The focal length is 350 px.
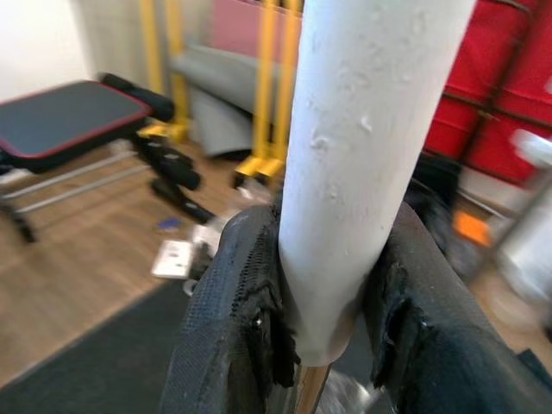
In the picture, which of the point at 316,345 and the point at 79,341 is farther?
the point at 79,341

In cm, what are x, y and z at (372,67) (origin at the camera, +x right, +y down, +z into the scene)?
(2.0, -2.8, 7.2)

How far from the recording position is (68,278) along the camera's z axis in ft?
3.427

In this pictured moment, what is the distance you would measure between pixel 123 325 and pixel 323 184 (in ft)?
3.333

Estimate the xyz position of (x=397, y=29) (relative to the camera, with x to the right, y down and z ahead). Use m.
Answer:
(0.024, -0.033, 0.067)

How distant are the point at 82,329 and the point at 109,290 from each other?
0.435ft

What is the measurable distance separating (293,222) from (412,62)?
0.041 m

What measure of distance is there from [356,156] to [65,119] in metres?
1.009

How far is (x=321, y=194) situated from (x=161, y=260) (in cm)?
113.6

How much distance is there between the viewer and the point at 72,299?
984 millimetres

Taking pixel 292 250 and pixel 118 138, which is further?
pixel 118 138

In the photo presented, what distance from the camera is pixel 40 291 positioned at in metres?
0.995

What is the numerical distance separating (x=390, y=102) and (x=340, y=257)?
0.113 ft

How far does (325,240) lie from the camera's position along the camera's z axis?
0.066 m

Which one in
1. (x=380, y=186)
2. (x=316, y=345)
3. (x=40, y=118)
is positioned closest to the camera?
(x=380, y=186)

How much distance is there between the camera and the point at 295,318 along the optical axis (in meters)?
0.082

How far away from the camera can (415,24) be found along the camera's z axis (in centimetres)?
6.7

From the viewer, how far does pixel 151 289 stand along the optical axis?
1045mm

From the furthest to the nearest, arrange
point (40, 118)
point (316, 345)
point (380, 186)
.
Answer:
point (40, 118), point (316, 345), point (380, 186)

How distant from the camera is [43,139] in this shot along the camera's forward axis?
0.849m

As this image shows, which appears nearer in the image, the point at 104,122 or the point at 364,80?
the point at 364,80

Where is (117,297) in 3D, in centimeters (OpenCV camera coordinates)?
(-45.2, 27.9, 100.4)

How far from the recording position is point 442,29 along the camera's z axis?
0.226ft
